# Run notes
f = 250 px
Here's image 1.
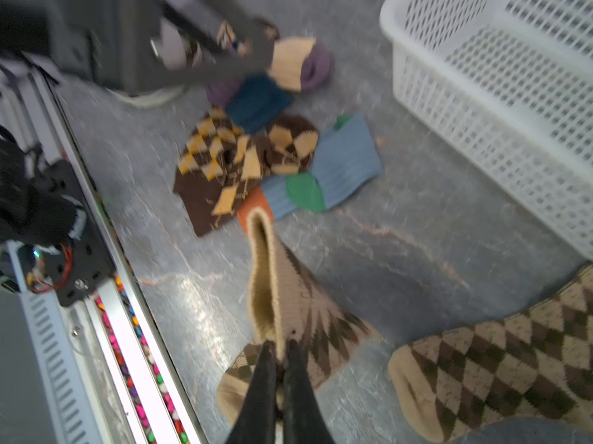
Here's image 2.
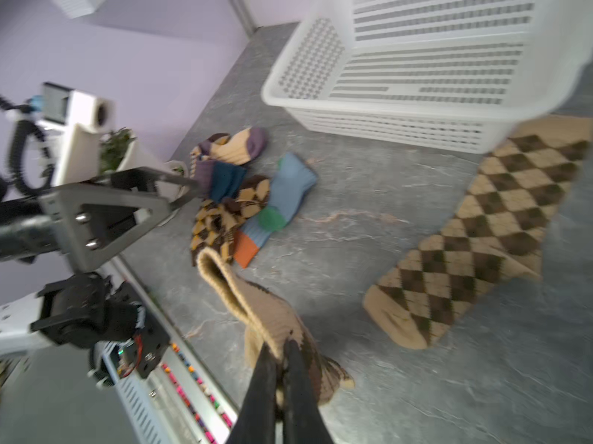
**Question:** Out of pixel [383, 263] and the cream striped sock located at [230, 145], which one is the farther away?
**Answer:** The cream striped sock located at [230, 145].

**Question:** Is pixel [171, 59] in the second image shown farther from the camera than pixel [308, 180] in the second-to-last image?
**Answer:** Yes.

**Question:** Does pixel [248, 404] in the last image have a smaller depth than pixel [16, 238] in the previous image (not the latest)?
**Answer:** Yes.

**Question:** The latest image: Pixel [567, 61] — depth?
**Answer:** 229 millimeters.

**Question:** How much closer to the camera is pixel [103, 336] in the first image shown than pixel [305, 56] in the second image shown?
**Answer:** 160 millimeters.

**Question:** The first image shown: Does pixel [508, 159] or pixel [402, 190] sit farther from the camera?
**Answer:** Pixel [402, 190].

